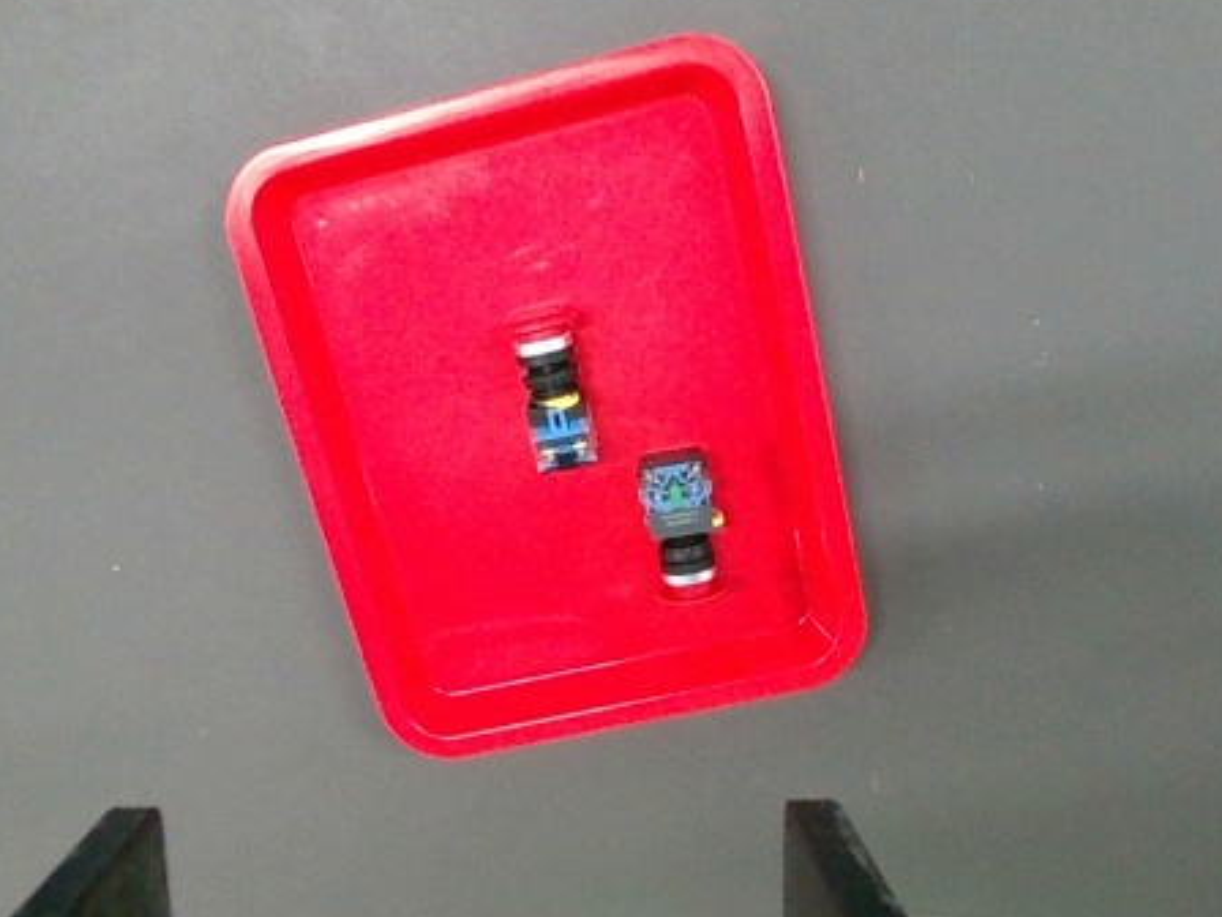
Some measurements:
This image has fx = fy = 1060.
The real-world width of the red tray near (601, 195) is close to 26.6 cm.
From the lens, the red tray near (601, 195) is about 52.0 cm away.
